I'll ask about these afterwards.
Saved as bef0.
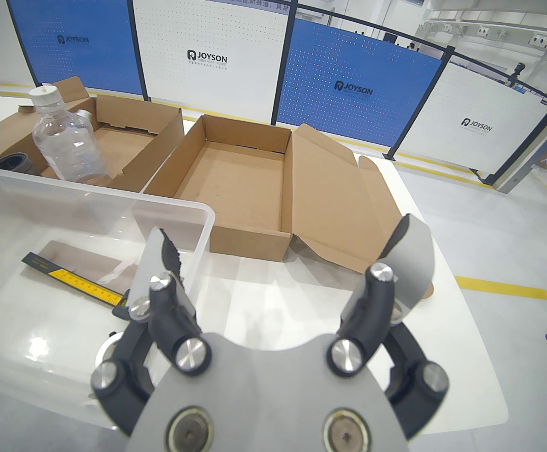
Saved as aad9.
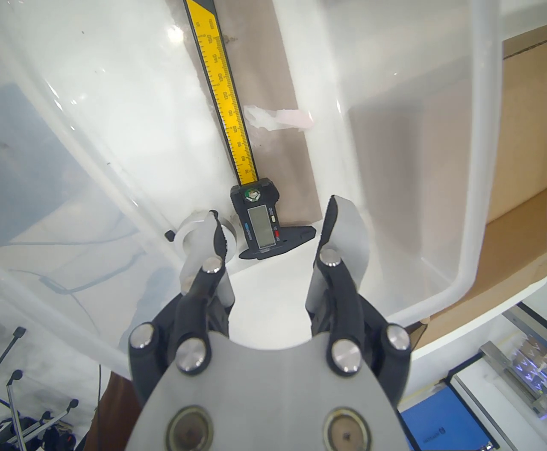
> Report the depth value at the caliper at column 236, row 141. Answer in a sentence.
The estimated depth of the caliper at column 236, row 141 from the camera is 0.5 feet.
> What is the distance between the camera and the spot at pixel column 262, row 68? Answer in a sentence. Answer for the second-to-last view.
Relative to the camera, the spot at pixel column 262, row 68 sits at a depth of 6.6 feet.
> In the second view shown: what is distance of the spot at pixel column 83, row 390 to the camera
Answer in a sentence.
Looking through the camera, the spot at pixel column 83, row 390 is about 4.4 feet away.
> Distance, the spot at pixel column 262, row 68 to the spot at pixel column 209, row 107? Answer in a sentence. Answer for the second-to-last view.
Going straight from the spot at pixel column 262, row 68 to the spot at pixel column 209, row 107 covers 2.5 feet.
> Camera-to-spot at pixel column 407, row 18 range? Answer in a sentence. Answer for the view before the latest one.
In camera coordinates, the spot at pixel column 407, row 18 has a depth of 6.8 feet.
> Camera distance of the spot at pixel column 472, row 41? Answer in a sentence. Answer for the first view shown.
In camera coordinates, the spot at pixel column 472, row 41 has a depth of 7.0 feet.
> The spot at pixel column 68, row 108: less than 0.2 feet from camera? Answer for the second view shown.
no
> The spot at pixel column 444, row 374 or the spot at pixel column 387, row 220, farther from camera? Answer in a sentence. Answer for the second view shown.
Looking at the spot at pixel column 444, row 374 and the spot at pixel column 387, row 220, the one further back is the spot at pixel column 444, row 374.
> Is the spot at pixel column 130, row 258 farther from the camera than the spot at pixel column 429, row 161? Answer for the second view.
yes
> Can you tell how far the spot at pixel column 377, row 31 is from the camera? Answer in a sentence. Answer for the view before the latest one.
The spot at pixel column 377, row 31 appears at a camera distance of 6.0 feet.
